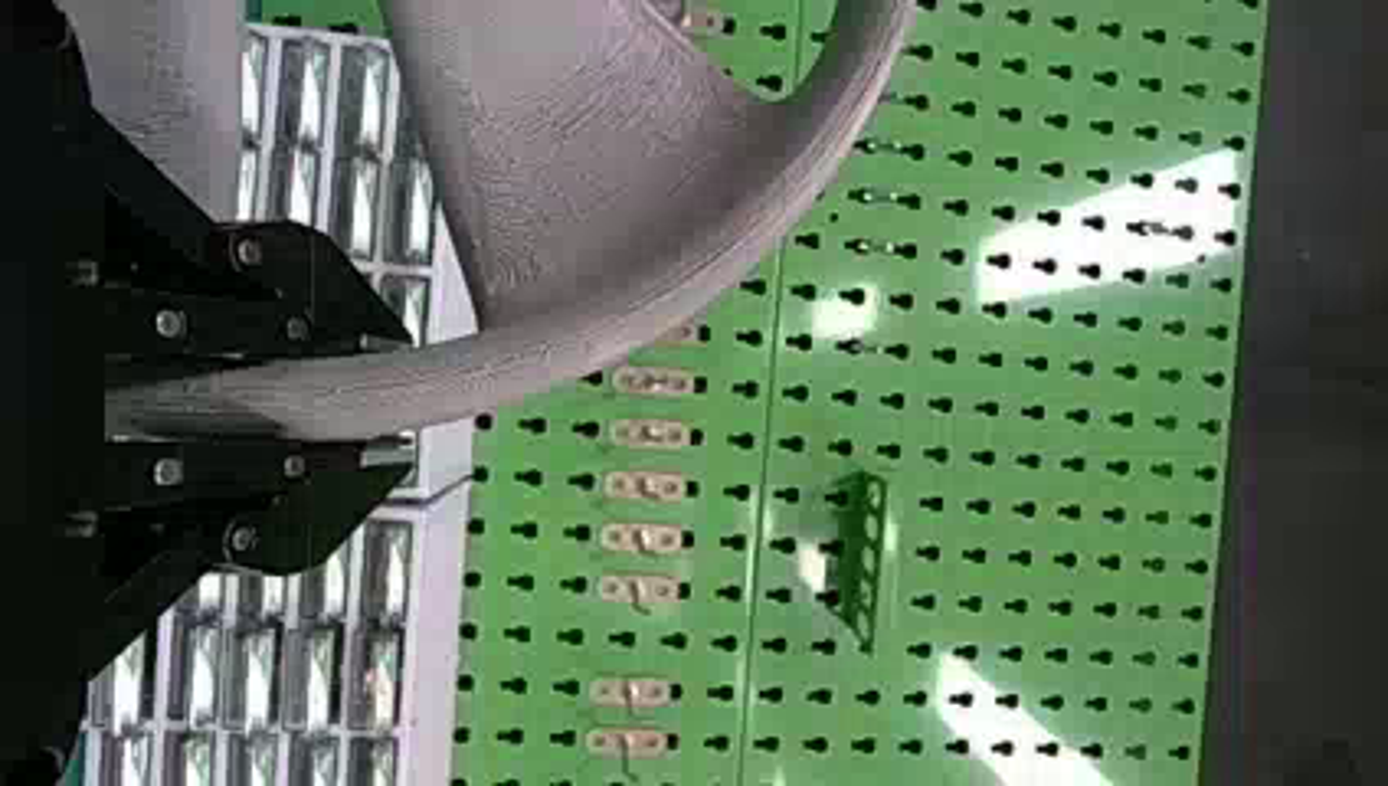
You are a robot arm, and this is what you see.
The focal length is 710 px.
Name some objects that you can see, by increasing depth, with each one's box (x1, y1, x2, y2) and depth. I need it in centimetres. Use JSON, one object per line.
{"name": "white grid panel", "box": [85, 26, 475, 786], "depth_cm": 48.8}
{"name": "green pegboard", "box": [455, 0, 1267, 786], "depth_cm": 69.0}

